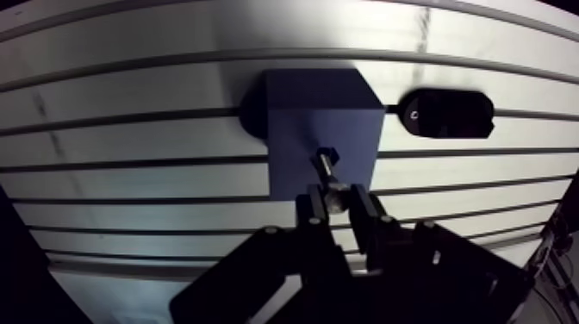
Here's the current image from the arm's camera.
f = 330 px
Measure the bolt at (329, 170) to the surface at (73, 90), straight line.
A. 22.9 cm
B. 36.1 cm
A
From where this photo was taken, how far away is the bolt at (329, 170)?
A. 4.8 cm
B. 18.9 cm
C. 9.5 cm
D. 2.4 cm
B
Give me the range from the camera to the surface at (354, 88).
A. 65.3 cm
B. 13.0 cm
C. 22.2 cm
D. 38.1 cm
C
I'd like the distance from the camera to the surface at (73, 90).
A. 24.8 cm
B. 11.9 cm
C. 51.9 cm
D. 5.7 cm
A
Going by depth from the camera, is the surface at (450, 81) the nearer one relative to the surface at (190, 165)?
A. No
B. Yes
B
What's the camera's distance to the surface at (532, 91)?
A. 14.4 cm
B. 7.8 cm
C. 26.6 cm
C
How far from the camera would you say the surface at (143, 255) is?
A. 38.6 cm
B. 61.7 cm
A
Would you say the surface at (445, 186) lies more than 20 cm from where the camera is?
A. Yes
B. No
A
